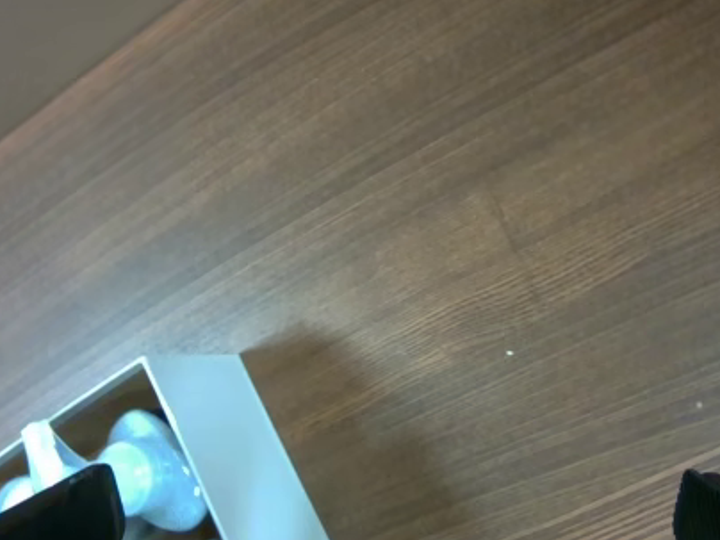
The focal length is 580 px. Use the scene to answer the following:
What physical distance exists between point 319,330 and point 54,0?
331 millimetres

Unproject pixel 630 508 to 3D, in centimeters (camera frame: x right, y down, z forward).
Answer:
(16.9, 14.9, 34.2)

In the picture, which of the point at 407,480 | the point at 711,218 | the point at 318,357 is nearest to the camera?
the point at 711,218

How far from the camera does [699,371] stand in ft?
1.11

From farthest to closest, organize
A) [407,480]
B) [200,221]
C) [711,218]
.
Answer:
[200,221]
[407,480]
[711,218]

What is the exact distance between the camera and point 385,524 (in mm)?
397

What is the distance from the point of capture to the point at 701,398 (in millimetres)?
336

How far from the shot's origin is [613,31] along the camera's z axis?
0.39 meters

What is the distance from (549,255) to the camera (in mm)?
381

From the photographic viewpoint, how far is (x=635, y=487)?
0.34 meters

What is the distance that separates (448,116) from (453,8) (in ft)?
0.28

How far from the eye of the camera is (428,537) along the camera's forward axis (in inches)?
15.17

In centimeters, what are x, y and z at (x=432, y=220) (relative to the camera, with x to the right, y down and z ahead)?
(5.3, -3.6, 41.5)

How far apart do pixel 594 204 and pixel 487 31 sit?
0.15 meters

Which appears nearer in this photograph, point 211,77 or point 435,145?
point 435,145

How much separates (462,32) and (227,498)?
1.171ft

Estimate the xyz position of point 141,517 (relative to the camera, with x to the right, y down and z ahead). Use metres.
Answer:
(-0.125, 0.143, 0.342)

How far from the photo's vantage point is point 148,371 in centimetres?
35.7

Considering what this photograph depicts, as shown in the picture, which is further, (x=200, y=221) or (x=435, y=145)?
(x=200, y=221)

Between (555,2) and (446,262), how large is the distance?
20.1 cm

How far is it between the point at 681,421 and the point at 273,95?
1.252 ft

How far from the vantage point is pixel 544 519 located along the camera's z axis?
36.0 cm
